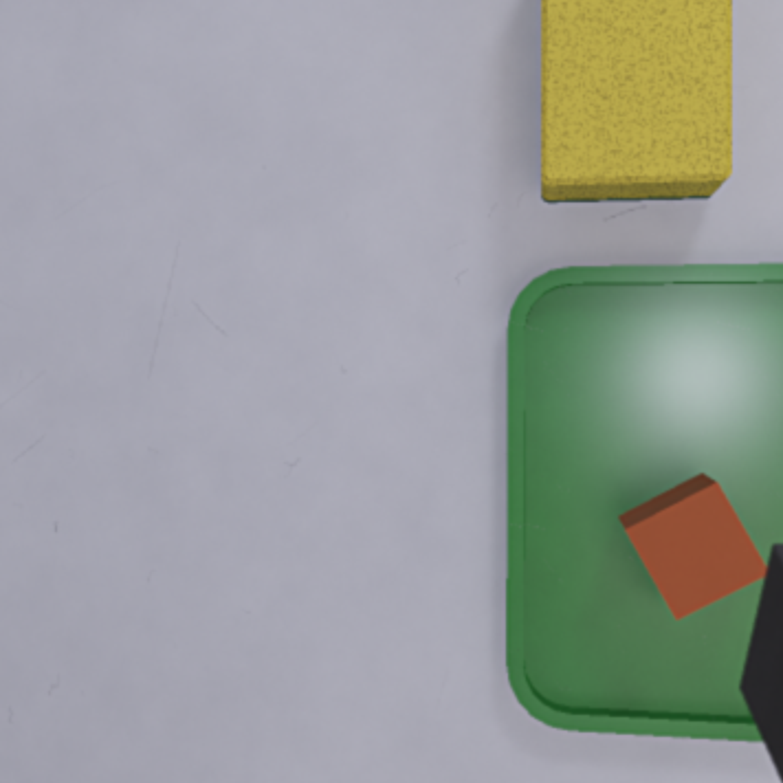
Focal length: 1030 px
Tell me whether the sponge at (636,47) sits left of the fingers.
1. Yes 2. No
Answer:
2. No
Sideways move to line up with the cube at (693,544), please.
1. left: 4.5 in 2. right: 4.5 in
Answer:
2. right: 4.5 in
In which direction and by how much should the end effector translate sideways to align with point (537,440)?
1. left: 2.7 in 2. right: 2.7 in
Answer:
2. right: 2.7 in
Distance from the end of the fingers to point (605,390), please.
1. 6.8 in 2. 11.5 in 3. 4.1 in
Answer:
2. 11.5 in
